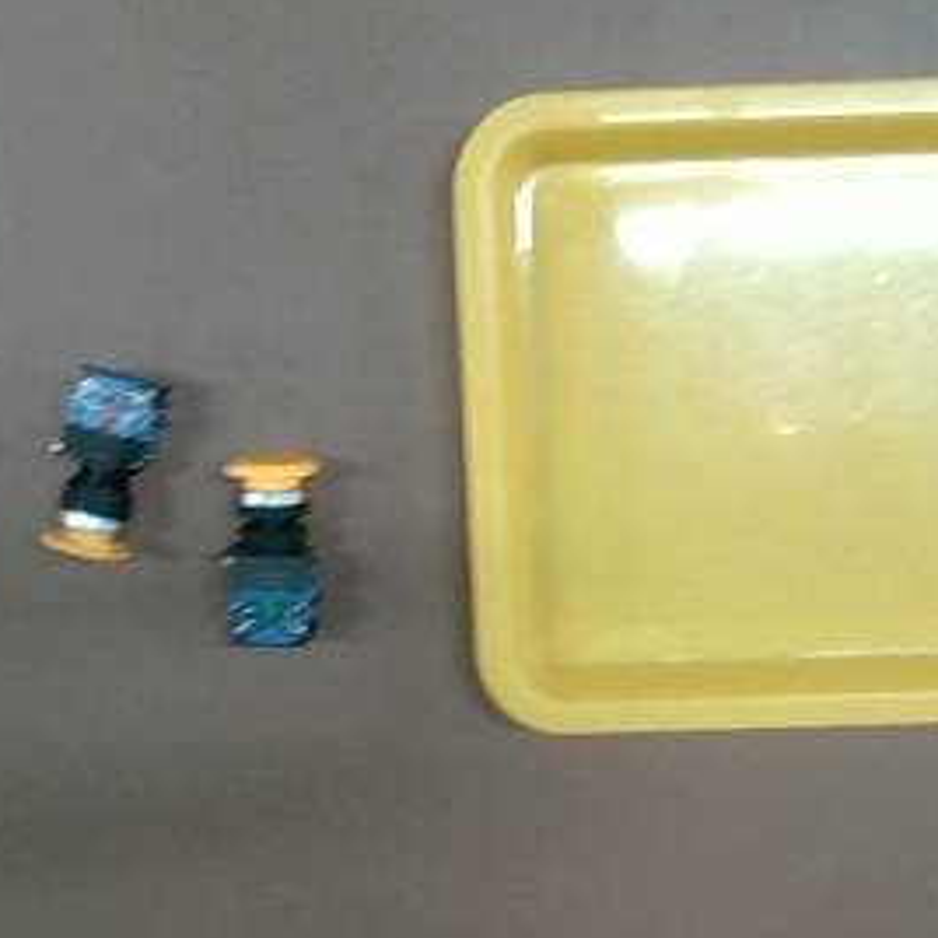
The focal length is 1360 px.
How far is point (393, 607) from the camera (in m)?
0.607
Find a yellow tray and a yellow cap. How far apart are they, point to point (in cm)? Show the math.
Yellow tray: pixel (869, 383), depth ≈ 58.3 cm
Yellow cap: pixel (271, 470), depth ≈ 56.8 cm
Difference across the image ≈ 25.7 cm
Depth difference = 58.3 - 56.8 = 1.5 cm
Distance = sqrt(difference across the image^2 + depth difference^2) = sqrt(25.7^2 + 1.5^2) = 25.7 cm
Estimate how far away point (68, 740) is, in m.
0.623
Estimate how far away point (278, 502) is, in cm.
57.1
